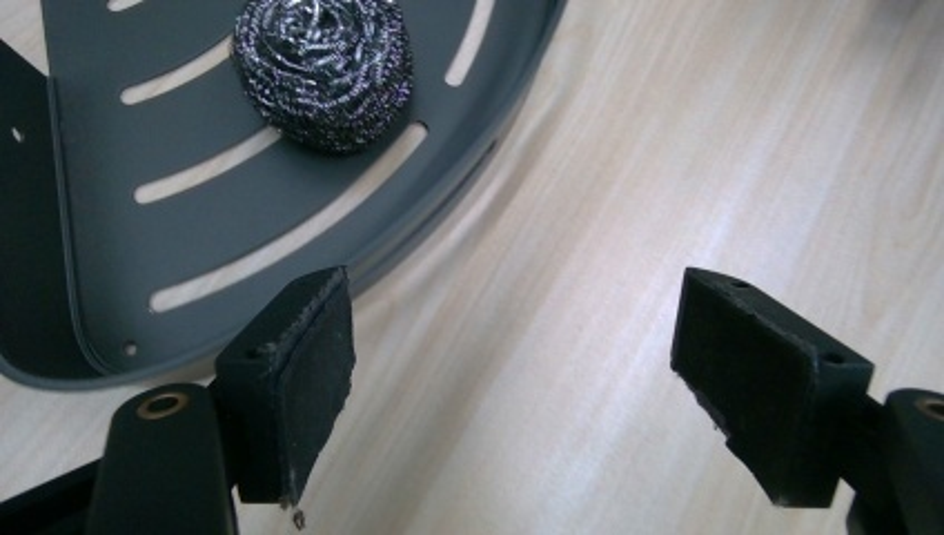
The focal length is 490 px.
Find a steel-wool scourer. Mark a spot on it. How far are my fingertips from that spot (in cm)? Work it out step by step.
Where the fingertips would meet: pixel (513, 299), depth ~ 11.4 cm
Steel-wool scourer: pixel (323, 74), depth ~ 15.4 cm
Forward = object depth - fingertip depth = 15.4 - 11.4 = 4.0 cm
Right of the fingertips ~ -5.7 cm
Down from the fingertips ~ -6.9 cm
Straight-line distance = sqrt(forward**2 + right**2 + down**2) = sqrt(4.0**2 + (-5.7)**2 + (-6.9)**2) = 9.8 cm
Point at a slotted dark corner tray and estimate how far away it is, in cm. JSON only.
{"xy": [99, 237], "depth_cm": 17.0}
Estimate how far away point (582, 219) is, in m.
0.19
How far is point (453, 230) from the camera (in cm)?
18.5
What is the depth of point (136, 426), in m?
0.06
